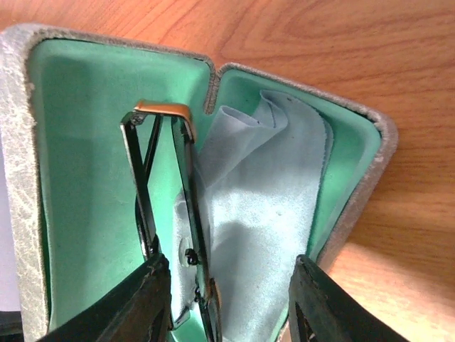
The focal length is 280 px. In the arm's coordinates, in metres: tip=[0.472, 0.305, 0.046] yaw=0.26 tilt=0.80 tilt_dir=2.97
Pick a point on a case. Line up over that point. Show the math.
Case: at (70, 81)
Spot straight below the gripper: (274, 241)
Gap right in the picture ≈ -0.020 m
Gap up in the picture ≈ 0.059 m
Picture right, in the arm's axes = (cos(yaw), sin(yaw)) = (cos(0.26), sin(0.26)) = (0.966, 0.257)
Picture up, in the arm's axes = (-sin(yaw), cos(yaw)) = (-0.257, 0.966)
Move = gap right * picture right + gap up * picture up = -0.020 * (0.966, 0.257) + 0.059 * (-0.257, 0.966) = (-0.034, 0.052) m
Target = tip + move = (0.472, 0.305) + (-0.034, 0.052) = (0.438, 0.357) m
Length of the move = sqrt((-0.034)^2 + 0.052^2) = 0.062 m
Lined up to begin with (within 0.02 m)? 0.062 >= 0.02, so no
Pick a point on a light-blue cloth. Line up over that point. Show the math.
Light-blue cloth: at (261, 163)
Spot straight below the gripper: (274, 241)
Gap right in the picture ≈ -0.006 m
Gap up in the picture ≈ 0.032 m
Picture right, in the arm's axes = (cos(yaw), sin(yaw)) = (cos(0.26), sin(0.26)) = (0.966, 0.257)
Picture up, in the arm's axes = (-sin(yaw), cos(yaw)) = (-0.257, 0.966)
Move = gap right * picture right + gap up * picture up = -0.006 * (0.966, 0.257) + 0.032 * (-0.257, 0.966) = (-0.014, 0.029) m
Target = tip + move = (0.472, 0.305) + (-0.014, 0.029) = (0.458, 0.334) m
Length of the move = sqrt((-0.014)^2 + 0.029^2) = 0.032 m
Lined up to begin with (within 0.02 m)? 0.032 >= 0.02, so no
